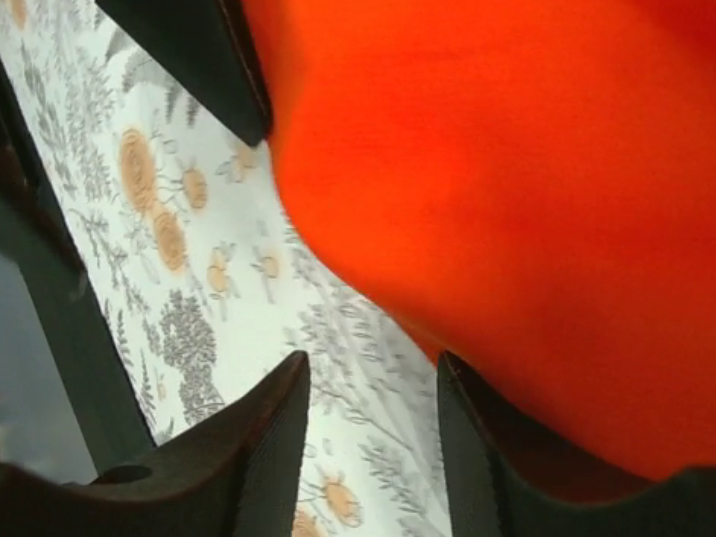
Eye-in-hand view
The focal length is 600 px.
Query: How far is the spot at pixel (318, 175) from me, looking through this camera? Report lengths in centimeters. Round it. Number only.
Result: 14
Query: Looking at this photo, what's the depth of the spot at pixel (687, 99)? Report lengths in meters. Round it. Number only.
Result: 0.09
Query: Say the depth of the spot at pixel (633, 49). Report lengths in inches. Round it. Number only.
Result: 4
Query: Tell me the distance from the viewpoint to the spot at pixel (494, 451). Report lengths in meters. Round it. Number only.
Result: 0.08
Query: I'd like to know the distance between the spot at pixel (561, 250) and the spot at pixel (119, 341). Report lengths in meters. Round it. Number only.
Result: 0.31
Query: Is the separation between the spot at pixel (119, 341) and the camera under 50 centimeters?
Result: Yes
